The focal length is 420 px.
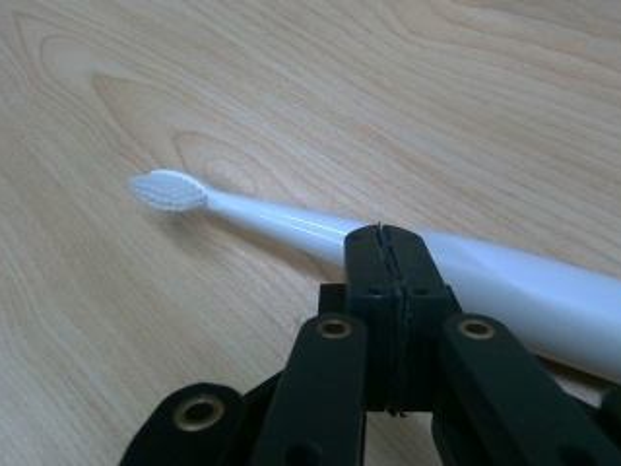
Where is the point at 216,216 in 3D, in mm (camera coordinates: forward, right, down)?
(149, -32, -6)

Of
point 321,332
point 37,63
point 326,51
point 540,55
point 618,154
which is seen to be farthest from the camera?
point 37,63

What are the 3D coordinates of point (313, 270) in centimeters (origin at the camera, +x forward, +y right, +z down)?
(13.4, 0.1, 1.2)

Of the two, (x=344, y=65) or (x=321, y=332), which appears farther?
(x=344, y=65)

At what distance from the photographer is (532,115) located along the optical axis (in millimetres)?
142

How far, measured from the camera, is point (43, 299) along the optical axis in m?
0.15

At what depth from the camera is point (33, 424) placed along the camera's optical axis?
13.1 cm

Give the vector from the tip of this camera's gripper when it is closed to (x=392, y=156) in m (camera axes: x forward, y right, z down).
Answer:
(0.035, 0.011, -0.033)

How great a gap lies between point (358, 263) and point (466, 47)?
12.0 centimetres

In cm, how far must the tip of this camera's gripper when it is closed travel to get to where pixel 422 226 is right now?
3.0

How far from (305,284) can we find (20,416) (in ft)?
0.30

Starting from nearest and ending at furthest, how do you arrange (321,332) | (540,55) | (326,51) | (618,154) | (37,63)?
1. (321,332)
2. (618,154)
3. (540,55)
4. (326,51)
5. (37,63)

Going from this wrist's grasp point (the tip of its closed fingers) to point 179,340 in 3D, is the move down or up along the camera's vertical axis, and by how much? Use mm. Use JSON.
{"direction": "down", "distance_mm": 27}

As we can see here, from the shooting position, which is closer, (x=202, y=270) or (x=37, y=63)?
(x=202, y=270)

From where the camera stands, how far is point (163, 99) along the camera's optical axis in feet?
0.58

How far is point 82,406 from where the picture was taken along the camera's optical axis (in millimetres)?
130

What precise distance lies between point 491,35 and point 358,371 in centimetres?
15.4

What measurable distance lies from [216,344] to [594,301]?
0.10 metres

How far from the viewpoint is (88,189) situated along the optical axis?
165mm

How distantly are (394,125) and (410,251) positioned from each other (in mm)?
76

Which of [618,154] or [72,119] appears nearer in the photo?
[618,154]

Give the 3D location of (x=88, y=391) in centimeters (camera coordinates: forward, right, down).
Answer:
(13.2, -6.6, 4.7)

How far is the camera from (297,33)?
180 millimetres

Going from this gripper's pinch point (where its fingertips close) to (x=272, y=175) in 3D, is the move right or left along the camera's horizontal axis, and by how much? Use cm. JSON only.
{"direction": "left", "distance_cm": 3.1}

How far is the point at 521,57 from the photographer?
15.4 cm

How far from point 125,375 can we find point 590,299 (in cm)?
12.8

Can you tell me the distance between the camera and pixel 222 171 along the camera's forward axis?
15.7cm
